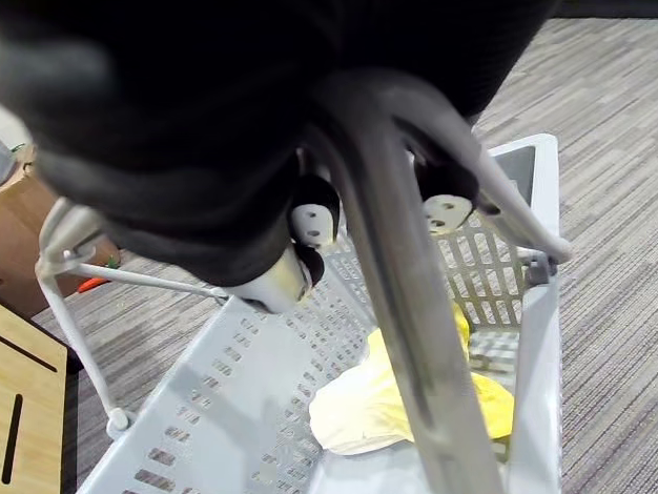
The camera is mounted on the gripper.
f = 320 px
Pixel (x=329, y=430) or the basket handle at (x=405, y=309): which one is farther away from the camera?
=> pixel (x=329, y=430)
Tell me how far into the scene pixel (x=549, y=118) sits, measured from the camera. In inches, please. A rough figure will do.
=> 45
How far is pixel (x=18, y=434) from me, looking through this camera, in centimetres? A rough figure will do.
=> 59
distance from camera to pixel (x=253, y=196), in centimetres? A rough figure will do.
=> 7
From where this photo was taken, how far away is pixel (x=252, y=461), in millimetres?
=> 286
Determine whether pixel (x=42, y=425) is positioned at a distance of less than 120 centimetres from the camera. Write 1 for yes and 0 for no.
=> 1
